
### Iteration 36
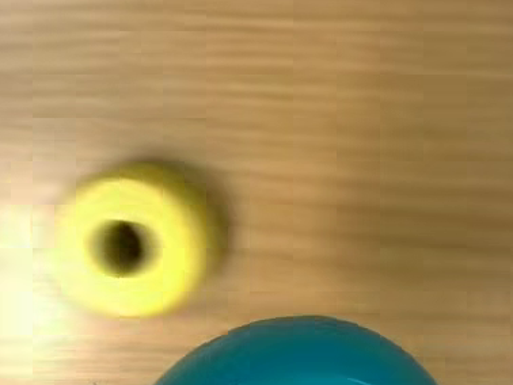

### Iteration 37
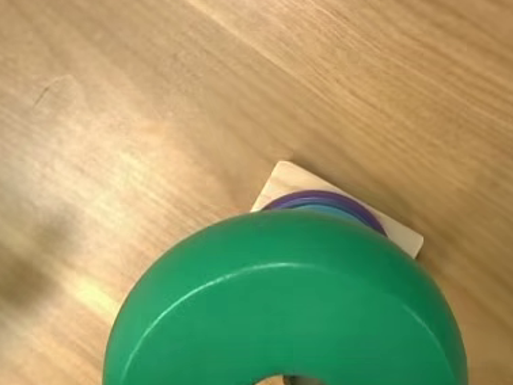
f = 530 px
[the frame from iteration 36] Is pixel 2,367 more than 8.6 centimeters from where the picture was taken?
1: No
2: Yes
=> 2
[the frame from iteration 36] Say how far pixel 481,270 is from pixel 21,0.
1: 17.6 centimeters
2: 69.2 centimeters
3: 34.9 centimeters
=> 1
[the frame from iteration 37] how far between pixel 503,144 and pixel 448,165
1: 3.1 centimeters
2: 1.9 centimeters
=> 1
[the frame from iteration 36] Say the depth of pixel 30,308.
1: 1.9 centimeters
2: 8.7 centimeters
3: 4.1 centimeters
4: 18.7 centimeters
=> 4
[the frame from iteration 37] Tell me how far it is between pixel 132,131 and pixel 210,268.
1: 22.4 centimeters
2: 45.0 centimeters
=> 1
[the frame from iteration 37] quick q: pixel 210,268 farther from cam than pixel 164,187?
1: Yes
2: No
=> 2
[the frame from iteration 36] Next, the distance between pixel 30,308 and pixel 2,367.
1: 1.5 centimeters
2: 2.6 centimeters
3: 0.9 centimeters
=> 2
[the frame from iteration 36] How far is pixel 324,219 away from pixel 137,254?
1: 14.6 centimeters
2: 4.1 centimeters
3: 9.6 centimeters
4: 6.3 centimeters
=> 4
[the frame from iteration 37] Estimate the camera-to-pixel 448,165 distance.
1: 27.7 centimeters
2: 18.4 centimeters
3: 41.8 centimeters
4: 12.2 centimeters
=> 1
